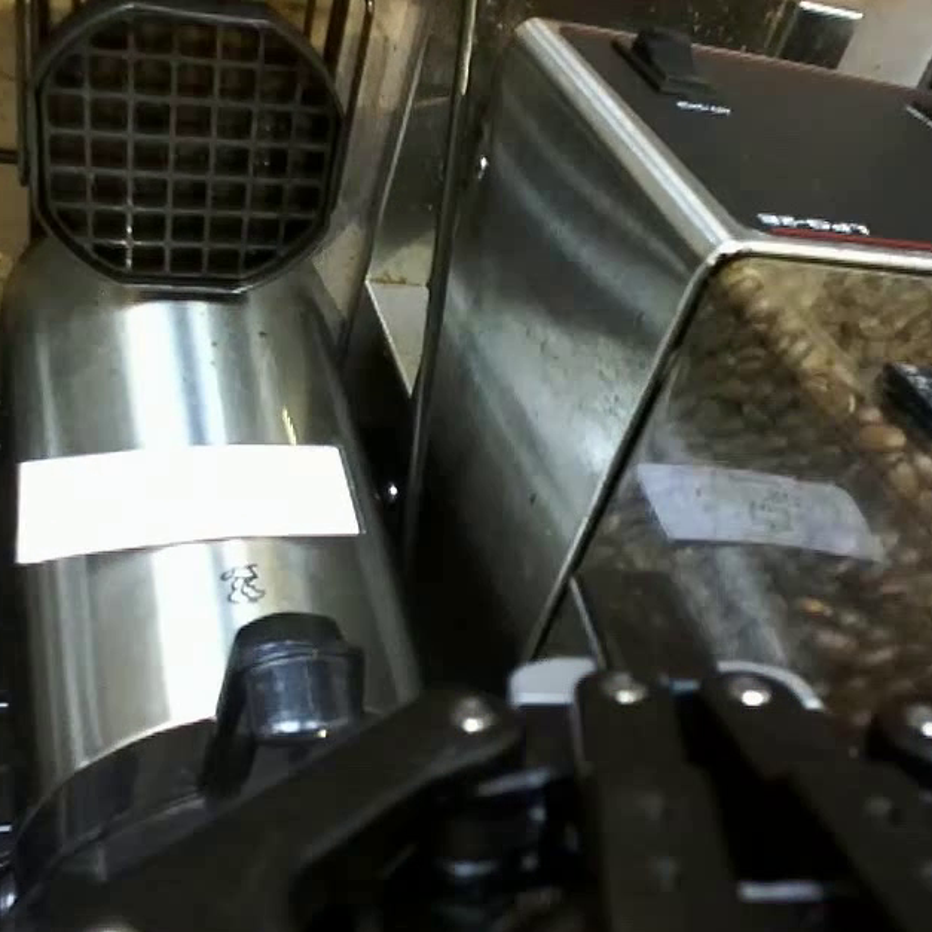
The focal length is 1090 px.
real length of the smooth white label seen at column 130, row 500 - 104 mm.
the smooth white label seen at column 130, row 500 distance to camera - 345 mm.
